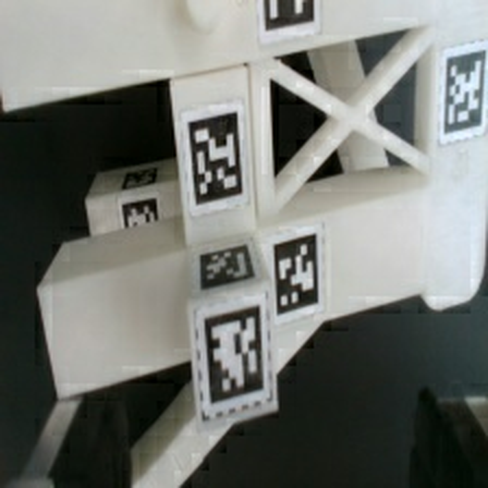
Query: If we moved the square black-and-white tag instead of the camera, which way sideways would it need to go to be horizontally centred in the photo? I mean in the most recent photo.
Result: Left.
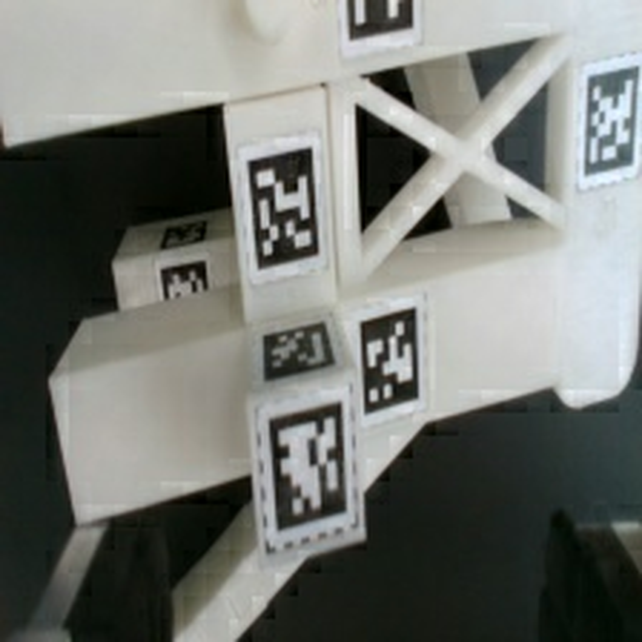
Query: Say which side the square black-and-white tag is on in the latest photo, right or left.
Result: Right.
